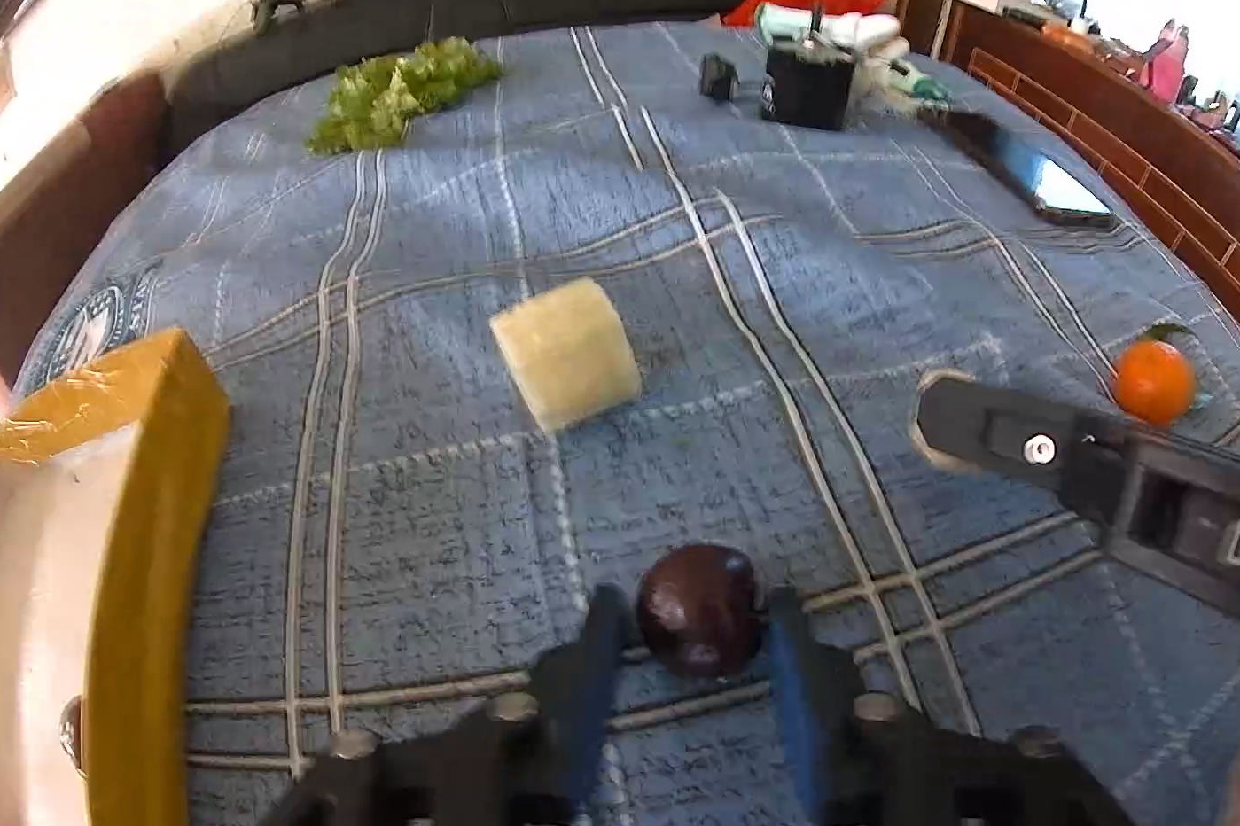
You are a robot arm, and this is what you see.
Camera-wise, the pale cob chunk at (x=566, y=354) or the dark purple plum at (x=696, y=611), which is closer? The dark purple plum.
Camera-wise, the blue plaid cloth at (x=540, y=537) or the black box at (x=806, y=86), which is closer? The blue plaid cloth.
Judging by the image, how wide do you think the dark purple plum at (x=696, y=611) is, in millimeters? About 27 mm.
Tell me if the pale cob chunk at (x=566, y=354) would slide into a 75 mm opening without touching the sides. Yes.
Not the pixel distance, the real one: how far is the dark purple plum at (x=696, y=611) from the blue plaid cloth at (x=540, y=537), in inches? About 2 in.
